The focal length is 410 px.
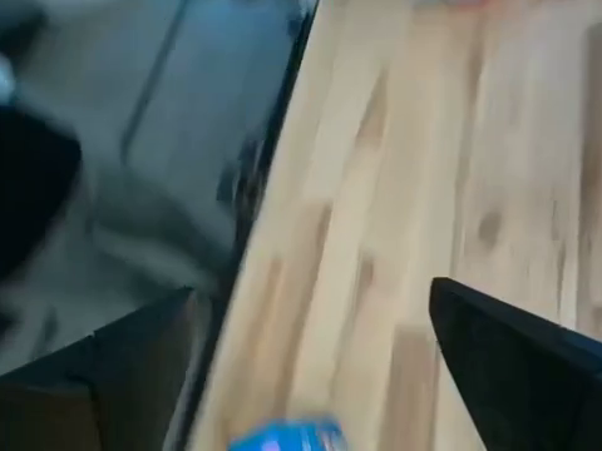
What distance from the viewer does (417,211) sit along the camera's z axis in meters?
0.411

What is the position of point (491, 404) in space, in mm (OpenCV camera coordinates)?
(37, 35, 82)

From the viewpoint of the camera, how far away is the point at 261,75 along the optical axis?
58.5 cm

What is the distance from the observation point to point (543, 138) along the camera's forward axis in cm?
38.8

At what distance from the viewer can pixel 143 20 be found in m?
2.347

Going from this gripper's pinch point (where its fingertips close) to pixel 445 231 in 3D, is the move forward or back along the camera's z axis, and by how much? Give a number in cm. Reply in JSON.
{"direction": "forward", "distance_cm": 28.2}

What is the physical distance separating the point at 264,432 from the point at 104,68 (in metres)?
2.578

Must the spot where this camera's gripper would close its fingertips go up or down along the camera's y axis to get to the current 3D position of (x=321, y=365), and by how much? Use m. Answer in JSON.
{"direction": "down", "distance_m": 0.115}

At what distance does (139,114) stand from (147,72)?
298mm

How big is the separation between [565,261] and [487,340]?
12.42 inches

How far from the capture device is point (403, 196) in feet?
1.387

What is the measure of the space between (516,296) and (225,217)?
12.20 inches

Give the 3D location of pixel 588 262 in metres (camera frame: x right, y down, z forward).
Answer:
(0.229, 0.030, 0.336)

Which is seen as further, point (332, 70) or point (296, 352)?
point (332, 70)

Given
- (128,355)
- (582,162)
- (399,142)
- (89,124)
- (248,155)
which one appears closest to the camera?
(128,355)

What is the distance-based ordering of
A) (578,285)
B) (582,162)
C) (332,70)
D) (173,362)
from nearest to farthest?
(173,362)
(578,285)
(582,162)
(332,70)

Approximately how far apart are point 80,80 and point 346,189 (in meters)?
2.530

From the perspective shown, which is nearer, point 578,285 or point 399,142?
point 578,285

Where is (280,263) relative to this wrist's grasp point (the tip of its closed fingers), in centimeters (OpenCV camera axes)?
(-2.7, 2.4, 34.1)

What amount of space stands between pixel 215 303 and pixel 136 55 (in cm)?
220.9

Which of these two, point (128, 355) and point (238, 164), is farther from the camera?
point (238, 164)

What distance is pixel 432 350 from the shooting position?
356mm

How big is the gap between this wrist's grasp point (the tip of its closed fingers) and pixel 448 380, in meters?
0.283

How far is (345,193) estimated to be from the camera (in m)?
0.452

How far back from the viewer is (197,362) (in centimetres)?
44.4

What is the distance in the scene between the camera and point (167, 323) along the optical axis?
8.3 centimetres

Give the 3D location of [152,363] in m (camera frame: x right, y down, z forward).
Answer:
(-0.029, 0.027, 0.077)
